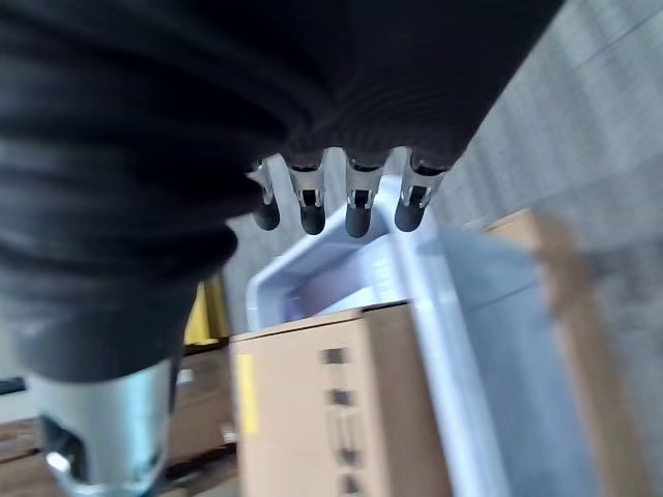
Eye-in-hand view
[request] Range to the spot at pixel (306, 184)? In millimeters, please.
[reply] 146 millimeters
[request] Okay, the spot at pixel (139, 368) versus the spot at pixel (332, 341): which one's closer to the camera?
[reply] the spot at pixel (139, 368)
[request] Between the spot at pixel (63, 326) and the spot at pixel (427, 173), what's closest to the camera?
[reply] the spot at pixel (63, 326)
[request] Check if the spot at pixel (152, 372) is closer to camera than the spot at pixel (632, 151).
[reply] yes
